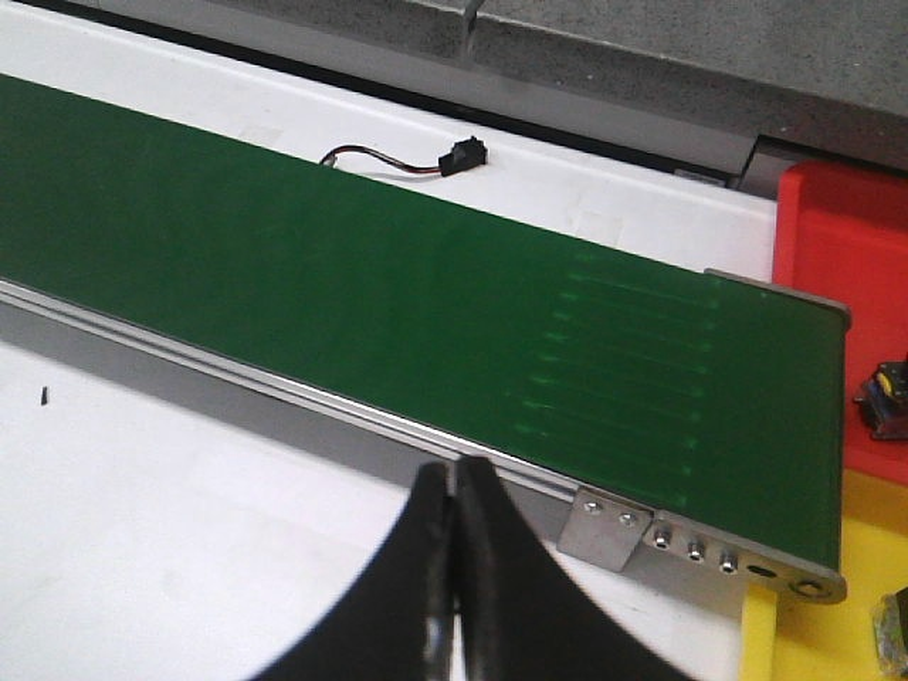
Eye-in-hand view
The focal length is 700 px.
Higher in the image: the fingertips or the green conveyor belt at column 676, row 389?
The green conveyor belt at column 676, row 389
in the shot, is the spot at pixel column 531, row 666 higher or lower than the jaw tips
Lower
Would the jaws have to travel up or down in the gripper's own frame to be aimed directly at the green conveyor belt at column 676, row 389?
Down
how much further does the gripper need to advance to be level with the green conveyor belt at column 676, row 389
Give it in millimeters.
210 millimeters
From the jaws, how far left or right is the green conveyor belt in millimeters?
Right: 106 millimeters
